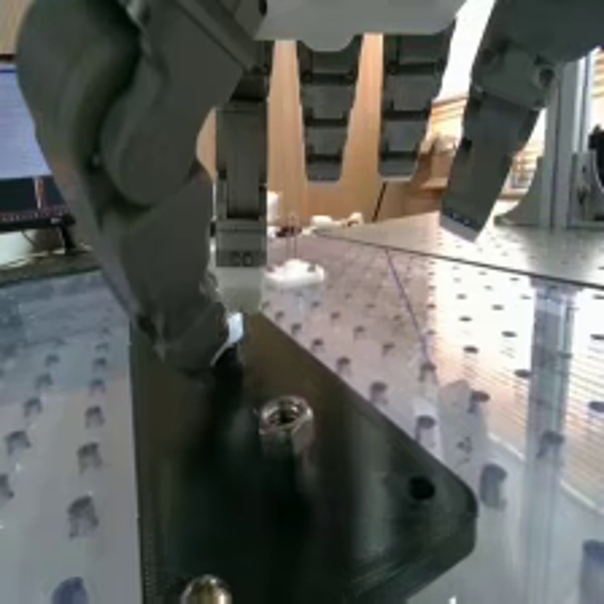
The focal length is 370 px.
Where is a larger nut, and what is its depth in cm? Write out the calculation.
Location: (287, 430)
Edge pixels: (287, 397), (287, 454)
Span in pixels = 454 - 397 = 57 px
True span ≈ 1.2 cm
Depth = focal length × true span / span in pixels = 370 × 1.2 / 57 = 7.8 cm
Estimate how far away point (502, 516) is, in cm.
8.3
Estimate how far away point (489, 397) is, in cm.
12.5
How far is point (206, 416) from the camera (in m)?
0.117
